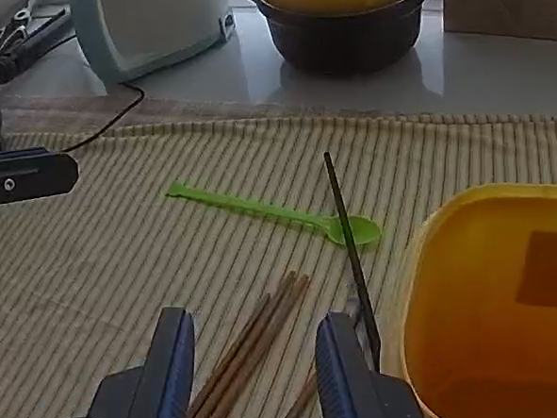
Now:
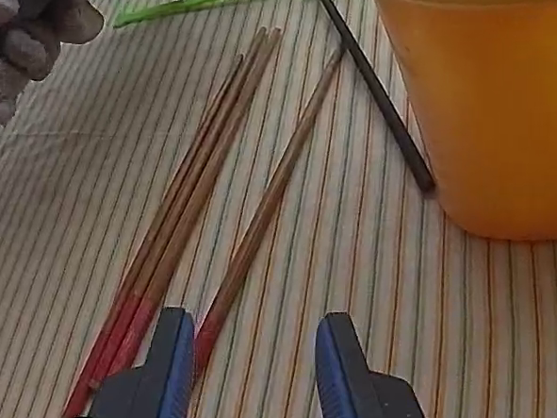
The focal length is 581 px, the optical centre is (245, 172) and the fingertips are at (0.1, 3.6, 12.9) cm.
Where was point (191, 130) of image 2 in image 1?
[212, 357]
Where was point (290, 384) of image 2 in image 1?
out of view
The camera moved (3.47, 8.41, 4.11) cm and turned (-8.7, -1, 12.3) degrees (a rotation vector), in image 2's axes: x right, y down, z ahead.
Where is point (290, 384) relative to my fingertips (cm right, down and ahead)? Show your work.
Same point in image 1: out of view, so can't triangulate
Depth ≈ 21.3 cm
Right of the camera ≈ 1.8 cm
Down from the camera ≈ 8.2 cm
From the fingertips = (right, down, depth) - fingertips = (1.8, 8.2, 21.3) - (0.1, 3.6, 12.9) = (1.7, 4.6, 8.4) cm
Between the fingers? no
